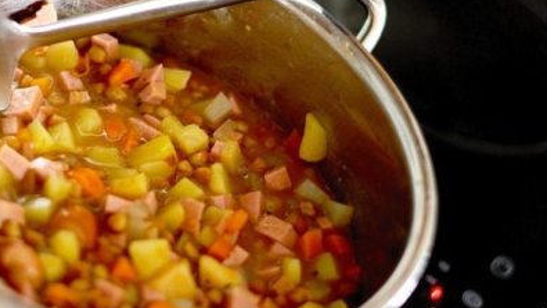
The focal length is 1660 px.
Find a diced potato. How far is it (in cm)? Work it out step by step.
Pixel: (313, 140)
Endpoints: (313, 114), (313, 161)
Span in pixels = 161 - 114 = 47 px
True span ≈ 2.3 cm
Depth = focal length × true span / span in pixels = 1660 × 2.3 / 47 = 81.2 cm
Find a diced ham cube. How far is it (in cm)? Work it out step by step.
Pixel: (277, 231)
Endpoints: (259, 221), (295, 240)
Span in pixels = √((295 - 259)² + (240 - 221)²) = 41 px
True span ≈ 1.9 cm
Depth = focal length × true span / span in pixels = 1660 × 1.9 / 41 = 76.9 cm
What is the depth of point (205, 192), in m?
0.757
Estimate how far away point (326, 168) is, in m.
0.797
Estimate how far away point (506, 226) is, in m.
0.799
